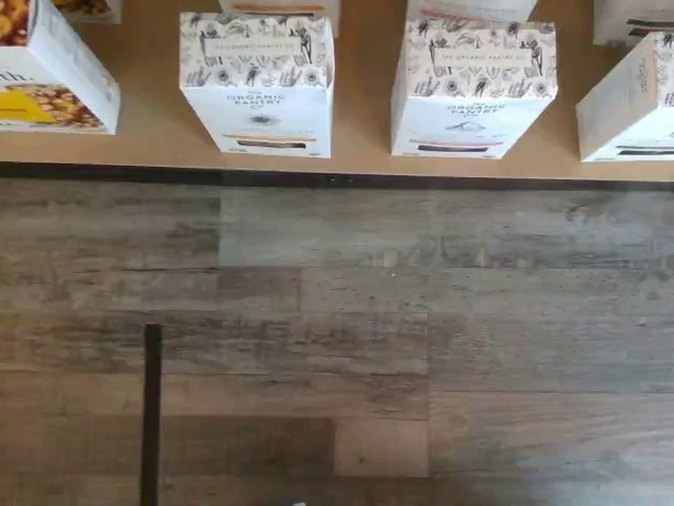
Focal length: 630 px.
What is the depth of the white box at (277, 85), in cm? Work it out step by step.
Physical size ~ 12.2 cm
Endpoints: (180, 82), (333, 87)
Size in the image = sqrt((333 - 180)**2 + (87 - 82)**2) = 153 px
Depth = focal length * physical size / size in the image = 630 * 12.2 / 153 = 50.2 cm
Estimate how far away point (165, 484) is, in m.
0.715
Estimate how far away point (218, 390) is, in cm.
72.9
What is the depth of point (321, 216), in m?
0.756
